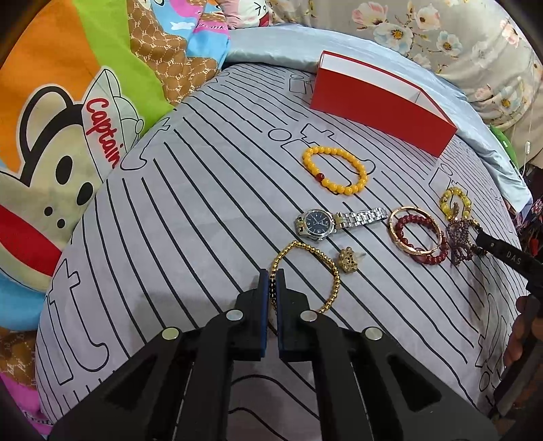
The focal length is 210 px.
Query: Quick sanity check: the open red box at pixel (380, 102) more than 15 centimetres out from the camera? Write 1 for yes and 0 for no.
Result: 1
Query: Quick sanity check: the gold brooch at pixel (349, 260) more than 20 centimetres out from the camera? Write 1 for yes and 0 for no.
Result: 0
Query: Quick sanity check: the silver watch at pixel (317, 222) more than 6 centimetres out from the camera? Write 1 for yes and 0 for no.
Result: 1
Query: Quick sanity check: the grey striped bedspread at pixel (204, 204) more than 35 centimetres out from the camera? Write 1 for yes and 0 for no.
Result: 0
Query: Quick sanity check: the spot at (243, 49) more than 85 centimetres out from the camera? Write 1 for yes and 0 for no.
Result: 0
Query: Quick sanity check: the spot at (287, 211) more than 8 centimetres out from the camera? Write 1 for yes and 0 for no.
Result: 1
Query: Is the camera more than 6 centimetres away from the spot at (162, 214)? Write 1 for yes and 0 for no.
Result: 1
